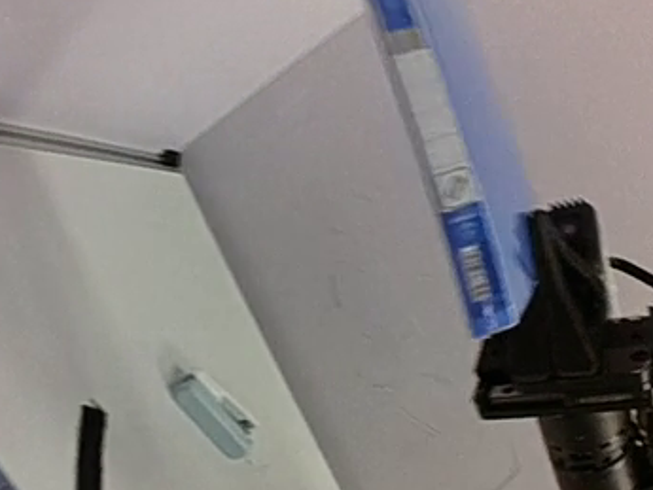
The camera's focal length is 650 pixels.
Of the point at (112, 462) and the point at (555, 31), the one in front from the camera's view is the point at (112, 462).
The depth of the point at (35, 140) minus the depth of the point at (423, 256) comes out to -0.132 m.
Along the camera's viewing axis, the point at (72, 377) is 0.537 m out.
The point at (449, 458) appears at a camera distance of 0.782 m.
